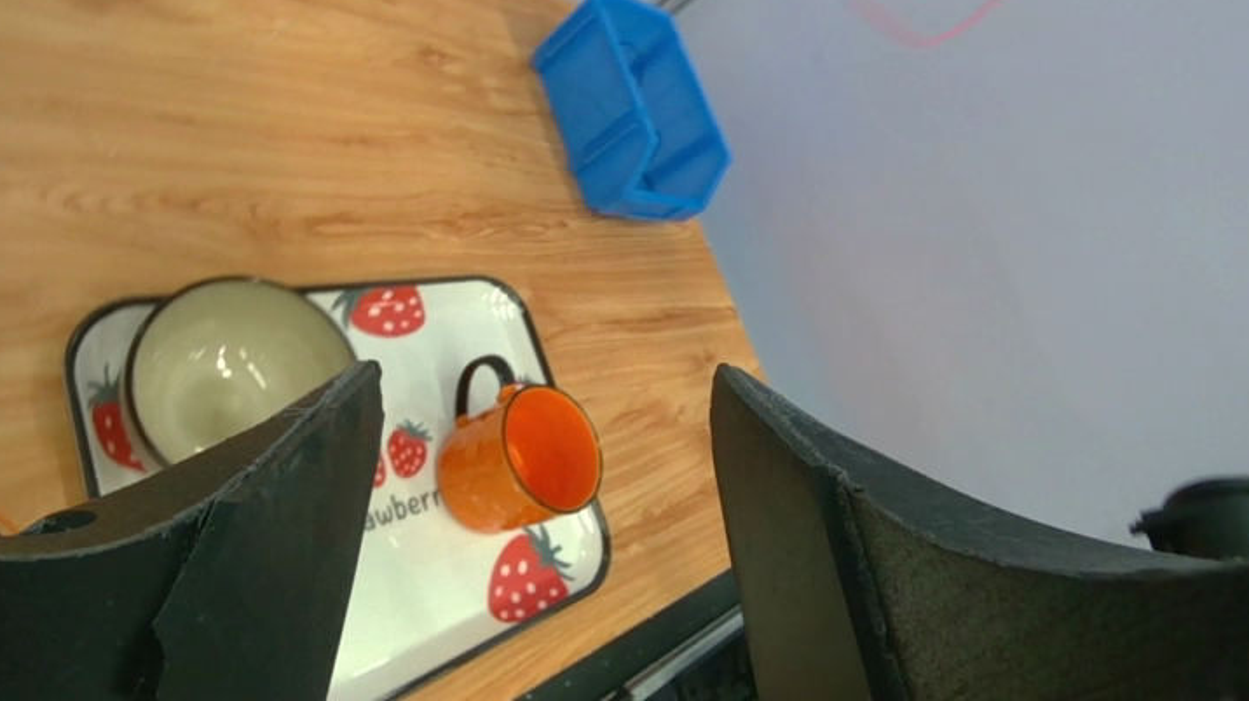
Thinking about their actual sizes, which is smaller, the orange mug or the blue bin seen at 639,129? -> orange mug
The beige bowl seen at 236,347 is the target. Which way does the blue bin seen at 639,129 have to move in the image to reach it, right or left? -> left
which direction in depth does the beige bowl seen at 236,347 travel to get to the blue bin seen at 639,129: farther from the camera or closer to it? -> farther
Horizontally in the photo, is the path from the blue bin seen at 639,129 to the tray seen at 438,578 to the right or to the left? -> left
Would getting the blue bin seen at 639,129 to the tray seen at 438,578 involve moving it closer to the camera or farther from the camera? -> closer
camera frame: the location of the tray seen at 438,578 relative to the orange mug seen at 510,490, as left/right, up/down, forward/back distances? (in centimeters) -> 5.0 left, 6.6 down and 2.6 forward
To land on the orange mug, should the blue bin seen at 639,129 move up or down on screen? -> down
